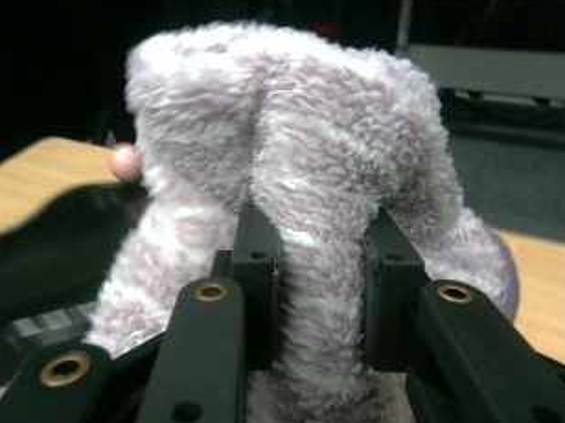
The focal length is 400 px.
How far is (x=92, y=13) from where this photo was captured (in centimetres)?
134.8

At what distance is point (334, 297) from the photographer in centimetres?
8.4

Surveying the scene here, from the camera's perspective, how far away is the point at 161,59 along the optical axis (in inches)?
3.76

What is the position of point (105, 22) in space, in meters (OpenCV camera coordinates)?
(-0.628, -0.670, 1.396)

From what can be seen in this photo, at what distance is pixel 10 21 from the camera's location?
3.869ft

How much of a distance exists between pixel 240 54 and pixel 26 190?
1.896ft

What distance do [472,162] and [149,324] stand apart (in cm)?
170.8

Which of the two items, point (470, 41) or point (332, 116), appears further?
point (470, 41)

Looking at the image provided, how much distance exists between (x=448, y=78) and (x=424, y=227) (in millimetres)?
1631

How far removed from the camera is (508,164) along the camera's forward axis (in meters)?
1.578

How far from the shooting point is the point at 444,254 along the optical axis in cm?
11.7

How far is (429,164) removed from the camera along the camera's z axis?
0.349ft

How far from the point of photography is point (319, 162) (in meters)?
0.090

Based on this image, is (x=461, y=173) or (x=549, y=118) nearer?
(x=461, y=173)

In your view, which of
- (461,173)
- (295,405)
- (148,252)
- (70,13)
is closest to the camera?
(295,405)

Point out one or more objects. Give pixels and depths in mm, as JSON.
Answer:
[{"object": "fluffy cloth", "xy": [295, 177], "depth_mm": 91}]

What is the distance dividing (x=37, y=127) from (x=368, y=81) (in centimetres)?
152.4

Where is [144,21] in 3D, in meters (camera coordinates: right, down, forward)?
(-0.508, -0.701, 1.451)
